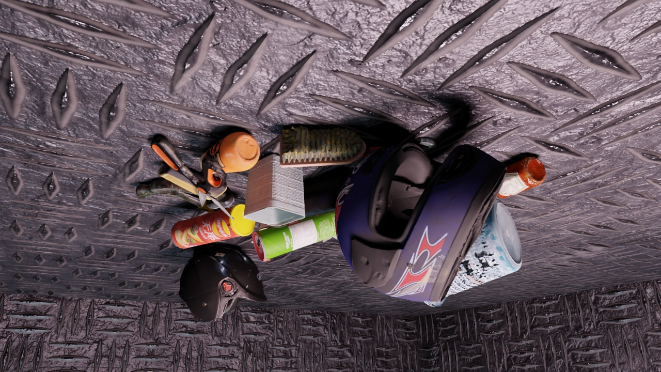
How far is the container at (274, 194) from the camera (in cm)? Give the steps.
Edges: (274, 153), (274, 226)
Physical size parallel to the image plane ≈ 13.9 cm
Size in pixels = 226 − 153 = 73 px
Focal length ≈ 470 px
Distance from the camera = focal length × physical size ÷ size in pixels = 470 × 13.9 ÷ 73 = 89.5 cm
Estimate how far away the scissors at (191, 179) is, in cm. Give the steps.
Edges: (154, 135), (232, 218)
Physical size parallel to the image plane ≈ 20.7 cm
Size in pixels = √((232 − 154)² + (218 − 135)²) = 114 px
Distance from the camera = focal length × physical size ÷ size in pixels = 470 × 20.7 ÷ 114 = 85.3 cm
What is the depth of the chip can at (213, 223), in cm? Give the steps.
Edges: (174, 244), (253, 221)
Physical size parallel to the image plane ≈ 19.0 cm
Size in pixels = √((253 − 174)² + (244 − 221)²) = 82 px
Distance from the camera = focal length × physical size ÷ size in pixels = 470 × 19.0 ÷ 82 = 108.9 cm
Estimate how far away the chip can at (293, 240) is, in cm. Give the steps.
Edges: (255, 248), (335, 224)
Physical size parallel to the image plane ≈ 19.4 cm
Size in pixels = √((335 − 255)² + (248 − 224)²) = 84 px
Distance from the camera = focal length × physical size ÷ size in pixels = 470 × 19.4 ÷ 84 = 108.5 cm
